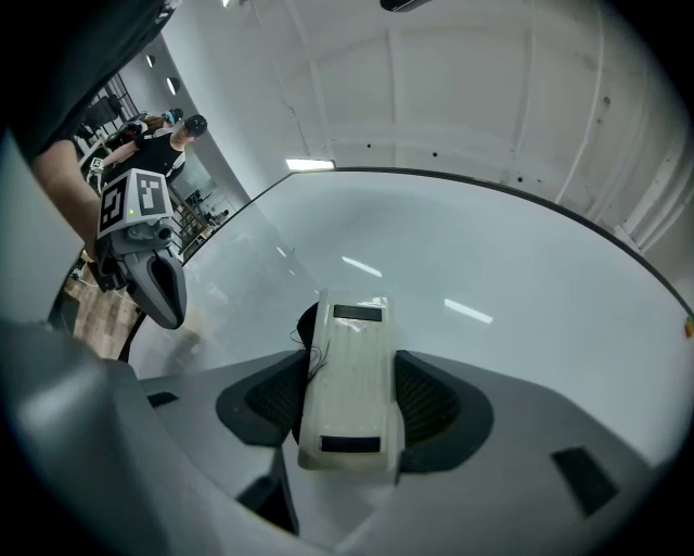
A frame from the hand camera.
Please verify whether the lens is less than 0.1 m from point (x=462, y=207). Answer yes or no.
no

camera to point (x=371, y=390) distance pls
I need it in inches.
3.2 in

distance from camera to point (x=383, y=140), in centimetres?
206.6 cm

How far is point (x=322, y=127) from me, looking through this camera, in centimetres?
238.4 cm

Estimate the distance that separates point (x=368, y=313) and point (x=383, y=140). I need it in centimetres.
287.3 cm

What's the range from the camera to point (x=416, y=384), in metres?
0.070 m

